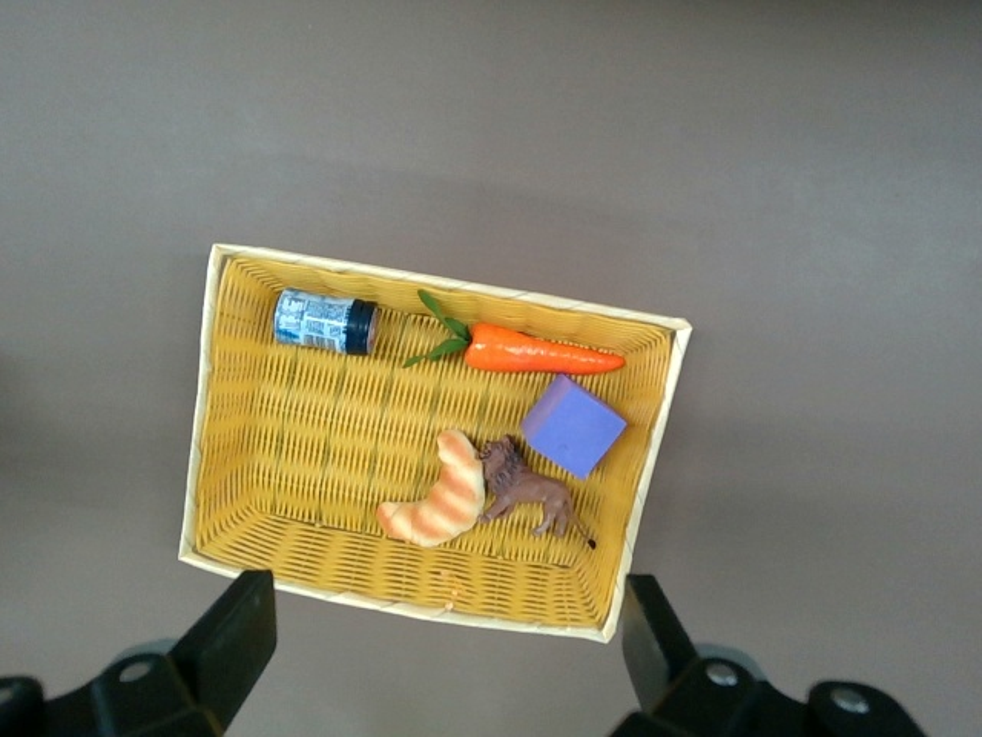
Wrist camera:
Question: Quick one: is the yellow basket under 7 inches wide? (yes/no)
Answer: No.

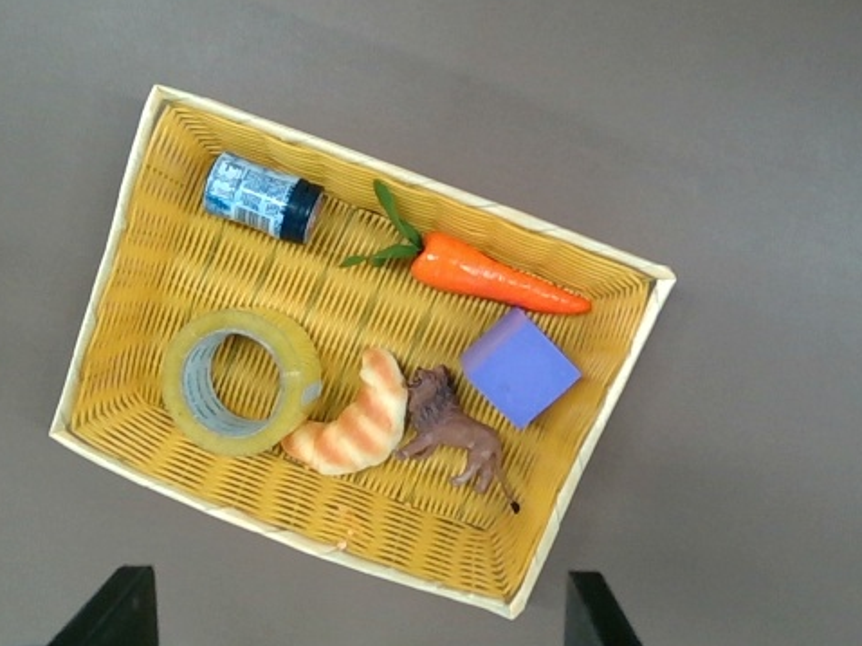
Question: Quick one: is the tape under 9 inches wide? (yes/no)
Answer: Yes.

